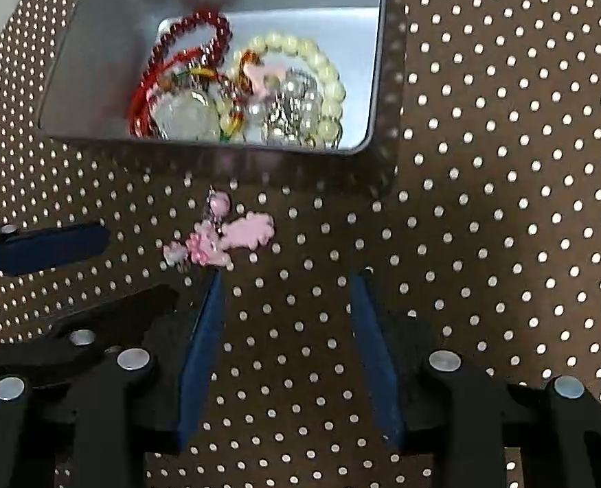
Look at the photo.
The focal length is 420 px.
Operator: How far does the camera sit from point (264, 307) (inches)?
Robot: 7.2 inches, roughly.
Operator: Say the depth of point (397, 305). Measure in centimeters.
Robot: The depth is 16.5 centimeters.
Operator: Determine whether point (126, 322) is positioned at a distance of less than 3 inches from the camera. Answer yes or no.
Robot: No
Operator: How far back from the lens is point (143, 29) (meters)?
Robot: Its depth is about 0.196 meters.
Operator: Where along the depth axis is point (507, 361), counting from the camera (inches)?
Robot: Somewhere near 5.9 inches.
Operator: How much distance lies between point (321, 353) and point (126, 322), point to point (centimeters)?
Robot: approx 7.9 centimeters
